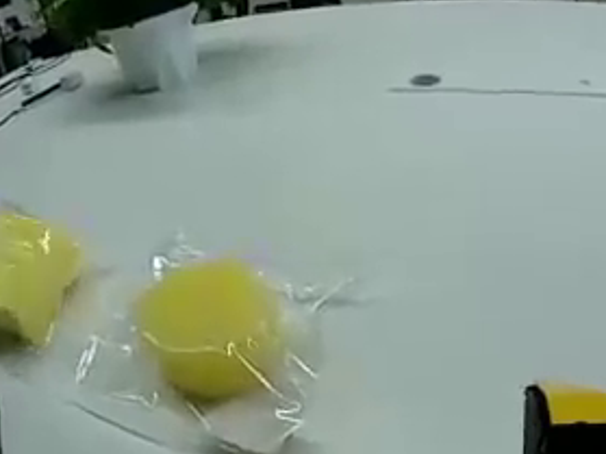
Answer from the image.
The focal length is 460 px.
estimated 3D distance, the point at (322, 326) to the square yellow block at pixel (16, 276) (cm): 22.3
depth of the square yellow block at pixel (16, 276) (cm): 28.8
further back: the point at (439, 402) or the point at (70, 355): point at (70, 355)
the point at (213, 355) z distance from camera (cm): 22.1
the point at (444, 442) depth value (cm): 19.7
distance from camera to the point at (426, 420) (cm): 20.8
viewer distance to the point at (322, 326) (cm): 27.0
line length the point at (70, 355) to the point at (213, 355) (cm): 13.0
